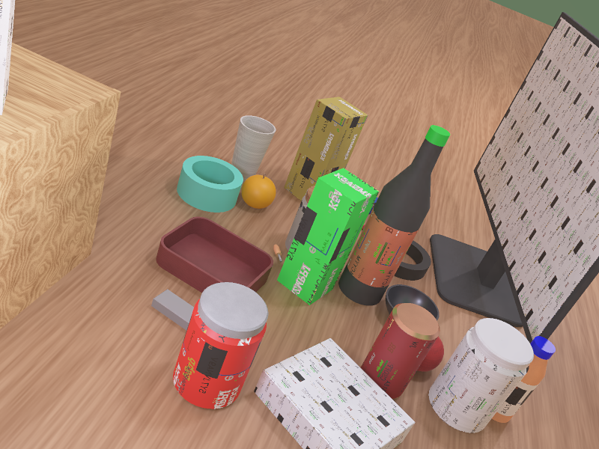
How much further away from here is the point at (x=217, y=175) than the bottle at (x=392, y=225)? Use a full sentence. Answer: The front-to-back separation from the bottle at (x=392, y=225) back to the point at (x=217, y=175) is 0.215 m.
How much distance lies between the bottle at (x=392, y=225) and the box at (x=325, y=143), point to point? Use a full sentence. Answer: Taking depth into account, the bottle at (x=392, y=225) and the box at (x=325, y=143) are 0.280 m apart.
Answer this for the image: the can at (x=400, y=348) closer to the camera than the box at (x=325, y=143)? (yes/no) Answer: Yes.
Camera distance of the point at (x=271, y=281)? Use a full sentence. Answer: Seen from the camera, the point at (x=271, y=281) lies at a depth of 0.936 m.
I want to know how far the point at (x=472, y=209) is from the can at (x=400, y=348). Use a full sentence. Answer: In the real scene, the point at (x=472, y=209) and the can at (x=400, y=348) are separated by 0.732 m, point to point.
